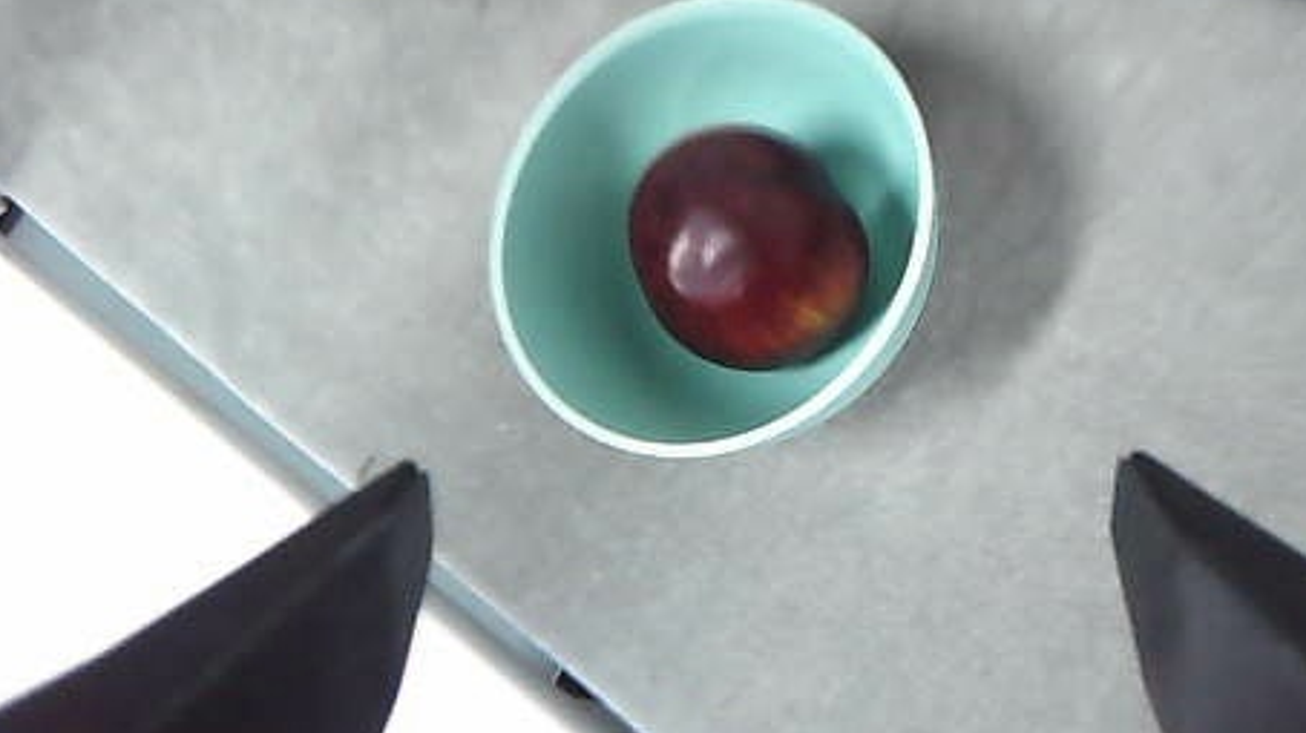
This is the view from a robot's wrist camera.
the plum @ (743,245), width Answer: 0.054 metres.
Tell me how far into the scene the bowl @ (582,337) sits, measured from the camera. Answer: 0.351 metres.
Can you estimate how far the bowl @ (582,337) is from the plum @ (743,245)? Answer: 0.066 metres.
